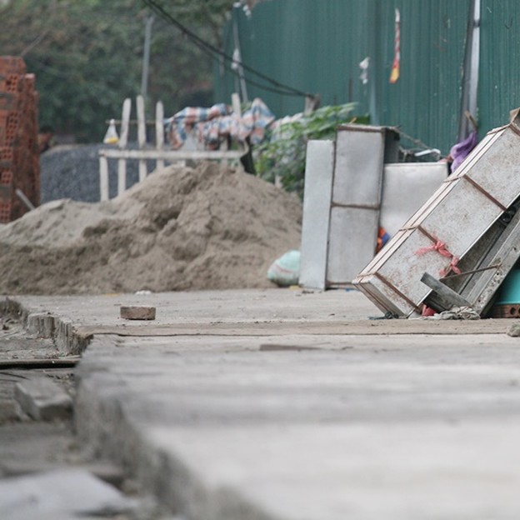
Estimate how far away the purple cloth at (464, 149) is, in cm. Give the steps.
Opposite edges: (476, 132), (448, 165)
Physical size ≈ 37.4 cm
Size in pixels = √((476 − 448)² + (165 − 132)²) = 43 px
Focal length ≈ 2850 px
Distance = focal length × physical size ÷ size in pixels = 2850 × 37.4 ÷ 43 = 2478.8 cm
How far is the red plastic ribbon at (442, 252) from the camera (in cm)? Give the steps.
Opposite edges: (425, 245), (459, 274)
Physical size ≈ 27.4 cm
Size in pixels = √((459 − 425)² + (274 − 245)²) = 45 px
Distance = focal length × physical size ÷ size in pixels = 2850 × 27.4 ÷ 45 = 1735.3 cm
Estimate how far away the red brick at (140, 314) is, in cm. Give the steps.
Opposite edges: (119, 312), (156, 313)
Physical size ≈ 22.2 cm
Size in pixels = √((156 − 119)² + (313 − 312)²) = 37 px
Distance = focal length × physical size ÷ size in pixels = 2850 × 22.2 ÷ 37 = 1710.0 cm
